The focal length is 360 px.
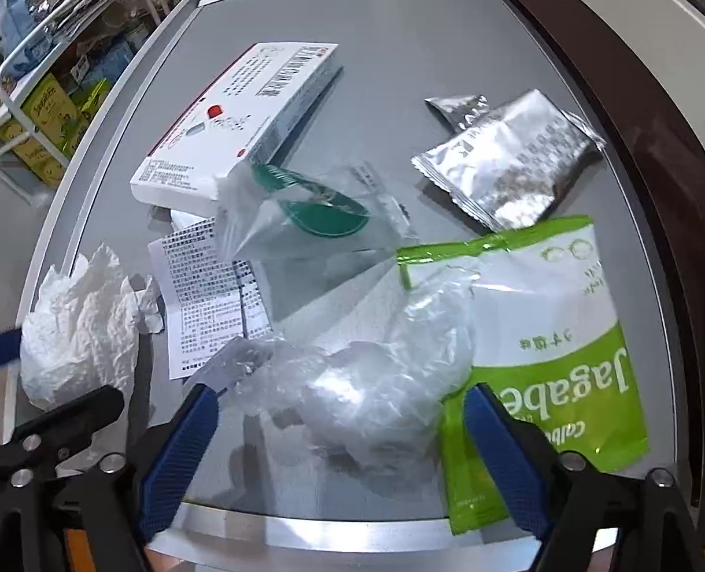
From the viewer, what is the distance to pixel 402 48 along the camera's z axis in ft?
0.744

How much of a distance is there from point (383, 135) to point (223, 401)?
0.530 ft

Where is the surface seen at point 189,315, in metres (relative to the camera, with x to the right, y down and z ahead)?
(-0.076, 0.014, 0.155)

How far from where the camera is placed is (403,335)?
11.4cm

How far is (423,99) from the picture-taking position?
20.1 cm

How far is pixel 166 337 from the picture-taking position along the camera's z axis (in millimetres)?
156

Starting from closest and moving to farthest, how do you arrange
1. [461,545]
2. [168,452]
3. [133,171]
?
[168,452]
[461,545]
[133,171]

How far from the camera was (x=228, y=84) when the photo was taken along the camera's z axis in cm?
19.2

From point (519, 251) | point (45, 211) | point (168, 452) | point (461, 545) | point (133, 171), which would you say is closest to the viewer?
point (168, 452)

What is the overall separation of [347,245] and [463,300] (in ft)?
0.174

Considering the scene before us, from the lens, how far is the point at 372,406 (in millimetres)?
106

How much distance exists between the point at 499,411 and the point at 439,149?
0.413 ft

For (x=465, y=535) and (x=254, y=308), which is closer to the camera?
(x=465, y=535)

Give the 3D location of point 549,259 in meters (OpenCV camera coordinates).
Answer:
(0.080, -0.011, 0.129)

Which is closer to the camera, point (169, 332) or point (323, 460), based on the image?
point (323, 460)

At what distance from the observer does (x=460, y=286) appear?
0.128 metres

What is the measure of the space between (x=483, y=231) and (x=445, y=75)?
129mm

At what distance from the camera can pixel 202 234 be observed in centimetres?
14.5

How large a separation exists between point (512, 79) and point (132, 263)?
0.907 feet

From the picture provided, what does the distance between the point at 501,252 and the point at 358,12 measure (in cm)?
27.6

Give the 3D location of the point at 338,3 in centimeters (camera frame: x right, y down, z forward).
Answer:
(-1.1, -28.4, 27.3)

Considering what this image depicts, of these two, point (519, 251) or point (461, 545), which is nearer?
point (461, 545)

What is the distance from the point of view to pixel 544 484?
6.3 cm
